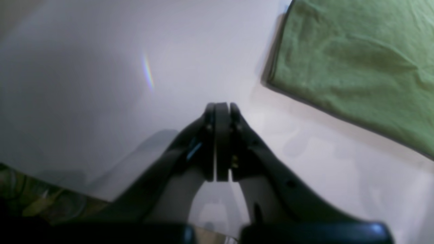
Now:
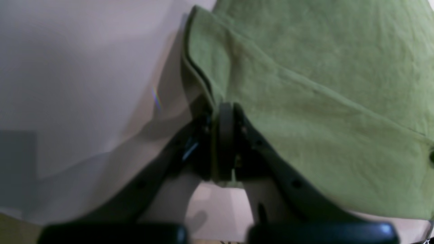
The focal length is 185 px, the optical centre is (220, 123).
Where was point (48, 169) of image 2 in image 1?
hidden
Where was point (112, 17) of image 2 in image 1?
[202, 90]
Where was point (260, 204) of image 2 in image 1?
on the gripper
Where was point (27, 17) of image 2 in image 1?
[160, 95]
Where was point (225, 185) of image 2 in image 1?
hidden
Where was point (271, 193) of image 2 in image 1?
on the gripper
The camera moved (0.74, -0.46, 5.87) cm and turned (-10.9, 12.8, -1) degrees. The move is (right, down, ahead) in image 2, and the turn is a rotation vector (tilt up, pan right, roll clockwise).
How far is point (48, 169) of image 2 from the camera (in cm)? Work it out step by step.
Same point in image 1: hidden, so can't triangulate
Depth by eye ~ 10.3 cm
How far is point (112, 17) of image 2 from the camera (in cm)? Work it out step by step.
Same point in image 1: (202, 90)
Lens distortion: small
Without the rotation = (202, 90) rotated by (10.9, -12.8, 1) degrees = (157, 48)
Shift in x = 157 - 112 = 45 px
Pixels from centre = 157 - 220 = -63 px
Depth = (focal length * move right - pixels from centre * move ahead) / shift = (185 * 0.74 - (-63) * 5.87) / 45 = (136.9 - (-369.81)) / 45 = 506.71 / 45 = 11.3 cm
